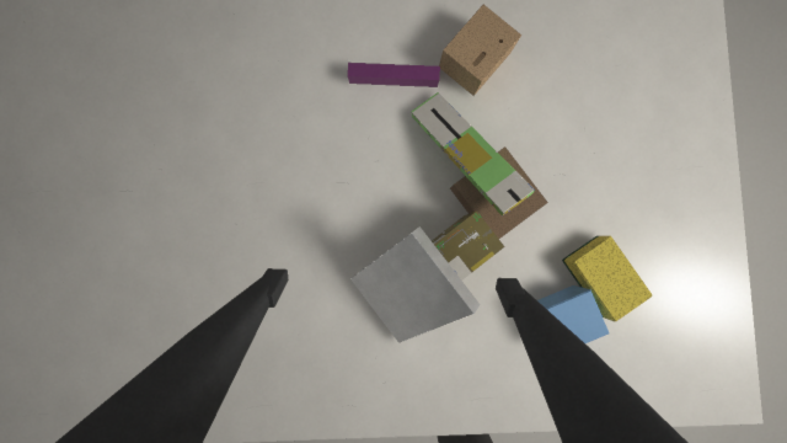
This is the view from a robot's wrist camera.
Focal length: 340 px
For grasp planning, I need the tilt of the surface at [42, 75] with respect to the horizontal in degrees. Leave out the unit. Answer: 0
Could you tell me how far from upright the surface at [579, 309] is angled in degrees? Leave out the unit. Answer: 90
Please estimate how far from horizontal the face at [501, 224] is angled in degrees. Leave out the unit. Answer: 0
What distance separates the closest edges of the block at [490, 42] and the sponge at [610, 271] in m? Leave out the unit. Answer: 0.240
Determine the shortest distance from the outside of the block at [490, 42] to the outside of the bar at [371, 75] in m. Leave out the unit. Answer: 0.007
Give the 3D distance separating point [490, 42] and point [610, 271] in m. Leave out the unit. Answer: 0.312
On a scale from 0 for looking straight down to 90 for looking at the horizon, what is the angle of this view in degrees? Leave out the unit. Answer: 3
